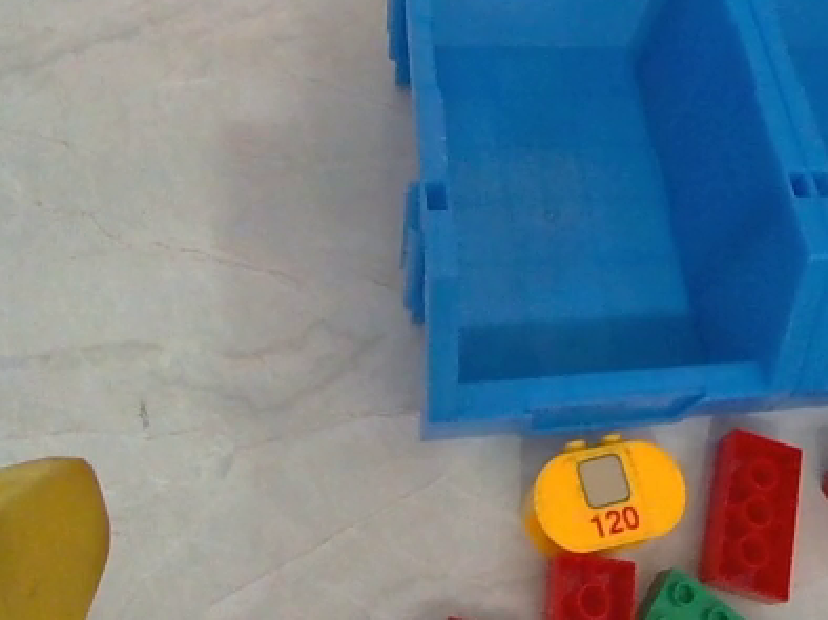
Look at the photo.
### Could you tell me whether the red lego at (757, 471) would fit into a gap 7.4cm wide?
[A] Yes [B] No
[A]

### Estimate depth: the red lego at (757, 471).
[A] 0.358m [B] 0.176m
[A]

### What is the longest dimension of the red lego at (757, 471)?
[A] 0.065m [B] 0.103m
[A]

